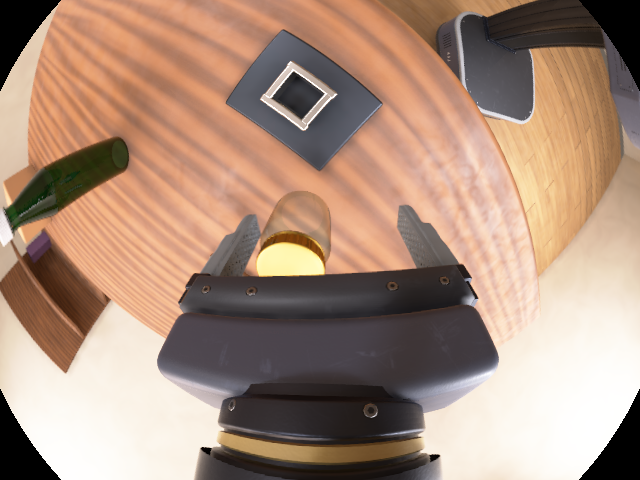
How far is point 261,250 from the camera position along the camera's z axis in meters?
0.163

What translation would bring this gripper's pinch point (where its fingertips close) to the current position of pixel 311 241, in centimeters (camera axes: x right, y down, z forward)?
(-1.2, 1.7, 0.5)

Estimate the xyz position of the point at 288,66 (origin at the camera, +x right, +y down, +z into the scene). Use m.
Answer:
(-0.027, -0.147, 0.136)

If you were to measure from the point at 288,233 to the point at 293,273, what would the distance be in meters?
0.033

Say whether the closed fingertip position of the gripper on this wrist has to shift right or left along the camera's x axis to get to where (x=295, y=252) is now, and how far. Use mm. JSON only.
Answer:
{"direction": "left", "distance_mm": 24}

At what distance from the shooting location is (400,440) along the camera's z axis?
0.029 metres

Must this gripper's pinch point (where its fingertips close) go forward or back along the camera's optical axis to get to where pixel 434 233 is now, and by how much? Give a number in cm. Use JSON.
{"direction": "back", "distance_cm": 4.7}

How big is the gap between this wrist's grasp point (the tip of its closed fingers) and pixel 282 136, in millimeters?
105

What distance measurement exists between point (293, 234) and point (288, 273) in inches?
1.30

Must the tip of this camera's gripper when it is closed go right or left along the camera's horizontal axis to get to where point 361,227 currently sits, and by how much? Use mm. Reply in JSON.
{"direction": "right", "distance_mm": 46}

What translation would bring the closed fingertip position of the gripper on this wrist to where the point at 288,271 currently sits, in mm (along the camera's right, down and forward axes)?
(-31, 41, 8)

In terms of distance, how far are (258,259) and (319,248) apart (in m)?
0.050

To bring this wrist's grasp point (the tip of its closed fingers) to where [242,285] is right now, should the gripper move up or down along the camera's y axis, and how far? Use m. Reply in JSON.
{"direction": "down", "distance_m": 0.033}

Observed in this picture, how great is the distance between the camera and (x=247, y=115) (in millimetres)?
183

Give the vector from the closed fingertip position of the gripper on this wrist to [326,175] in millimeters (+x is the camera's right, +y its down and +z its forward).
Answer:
(1, -55, 63)

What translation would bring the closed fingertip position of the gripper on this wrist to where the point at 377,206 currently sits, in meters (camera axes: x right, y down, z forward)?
(0.063, -0.024, 0.081)

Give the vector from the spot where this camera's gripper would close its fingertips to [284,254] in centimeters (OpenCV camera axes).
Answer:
(-3.3, 2.7, -0.2)

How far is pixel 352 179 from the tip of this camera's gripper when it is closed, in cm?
8.8

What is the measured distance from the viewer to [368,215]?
9.88 inches

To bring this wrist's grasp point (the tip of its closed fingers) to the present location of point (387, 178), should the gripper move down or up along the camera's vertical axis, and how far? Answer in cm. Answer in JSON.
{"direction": "up", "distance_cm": 5.4}
